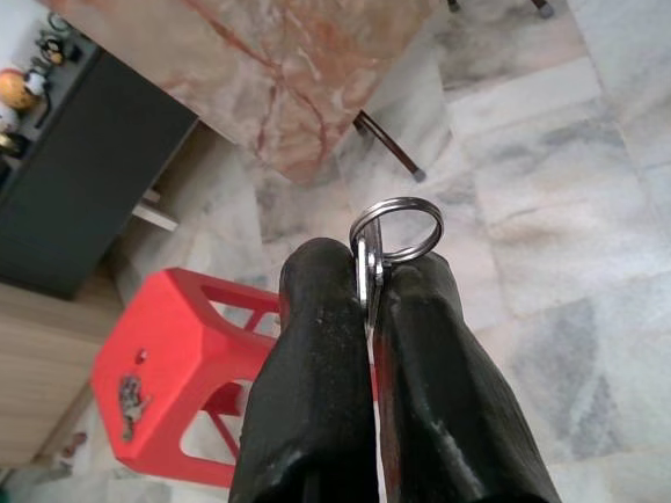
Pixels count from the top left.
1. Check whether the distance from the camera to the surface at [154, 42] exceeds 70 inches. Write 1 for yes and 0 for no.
0
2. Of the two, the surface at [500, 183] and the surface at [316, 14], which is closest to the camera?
It looks like the surface at [316, 14] is nearer.
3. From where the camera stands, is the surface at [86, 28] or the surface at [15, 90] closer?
The surface at [86, 28].
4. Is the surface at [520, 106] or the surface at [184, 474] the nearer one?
The closer one is the surface at [184, 474].
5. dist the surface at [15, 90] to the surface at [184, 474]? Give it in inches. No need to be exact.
My estimate is 53 inches.
